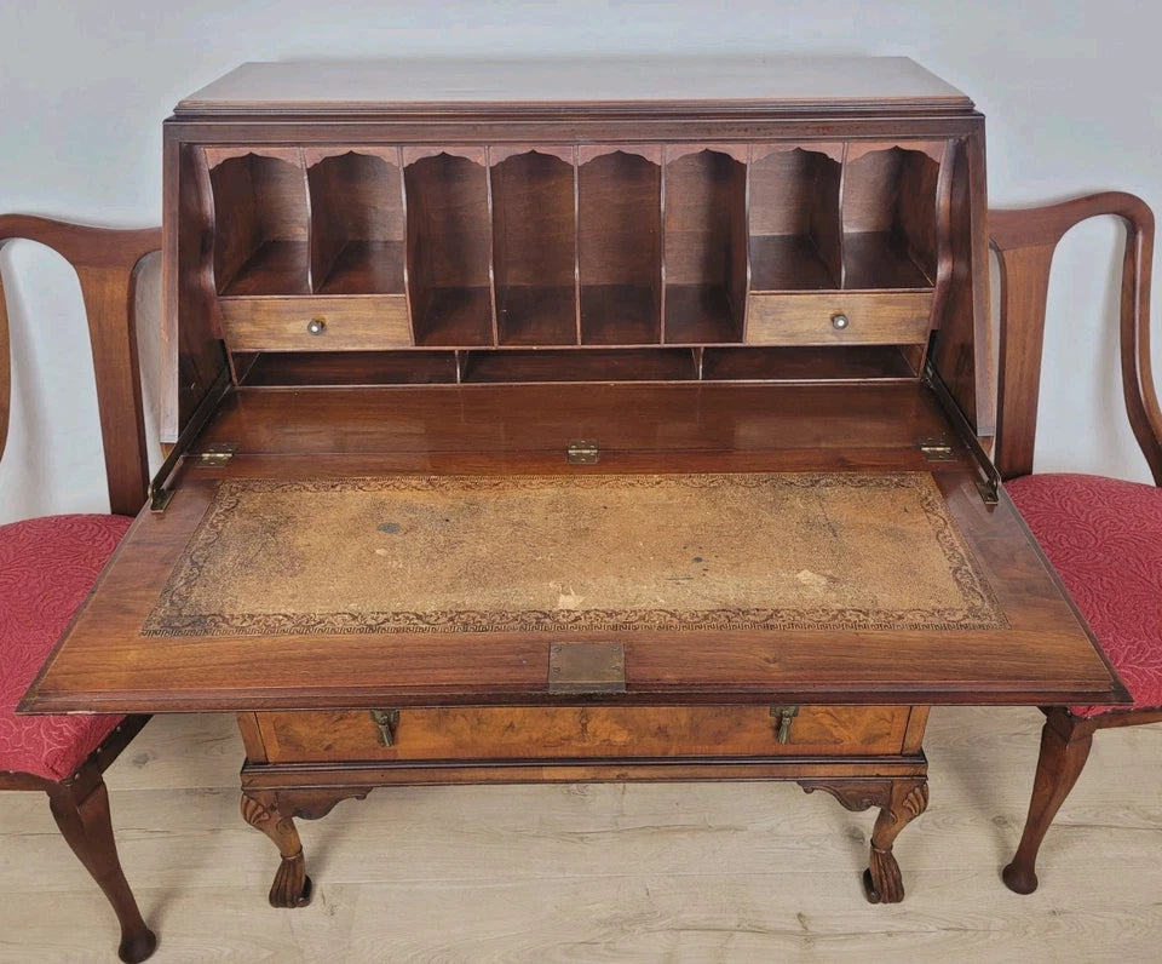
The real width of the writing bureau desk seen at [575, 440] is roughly 0.8 meters.
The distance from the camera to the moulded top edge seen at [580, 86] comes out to 1.6 meters.
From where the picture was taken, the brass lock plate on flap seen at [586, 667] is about 1.3 meters away.
